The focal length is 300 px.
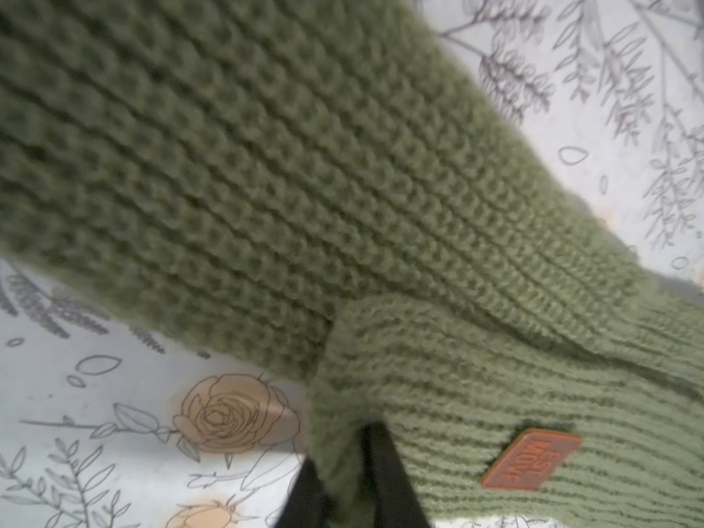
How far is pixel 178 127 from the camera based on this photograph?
0.056 m

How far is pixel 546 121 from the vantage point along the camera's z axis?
0.278ft

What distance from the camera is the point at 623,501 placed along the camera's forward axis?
0.153 metres

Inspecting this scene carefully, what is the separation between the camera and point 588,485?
13.7 cm

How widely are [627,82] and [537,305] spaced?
66 mm

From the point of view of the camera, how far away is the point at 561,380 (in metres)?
0.106

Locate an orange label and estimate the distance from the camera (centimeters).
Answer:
(531, 460), 11.5 centimeters

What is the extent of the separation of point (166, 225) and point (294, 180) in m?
0.027

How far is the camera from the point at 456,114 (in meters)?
0.072

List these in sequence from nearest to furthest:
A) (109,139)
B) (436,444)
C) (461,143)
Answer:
(109,139)
(461,143)
(436,444)

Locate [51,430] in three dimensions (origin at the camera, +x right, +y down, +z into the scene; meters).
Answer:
(-0.073, 0.038, 0.071)

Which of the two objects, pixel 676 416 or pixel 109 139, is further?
pixel 676 416

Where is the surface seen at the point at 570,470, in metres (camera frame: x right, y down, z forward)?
(0.093, 0.082, 0.128)

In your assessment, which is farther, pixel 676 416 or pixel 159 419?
pixel 676 416

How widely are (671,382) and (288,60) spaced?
0.627 ft

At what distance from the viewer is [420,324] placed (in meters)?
0.083

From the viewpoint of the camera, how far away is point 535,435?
0.359 ft

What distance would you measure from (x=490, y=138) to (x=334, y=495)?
9.0cm
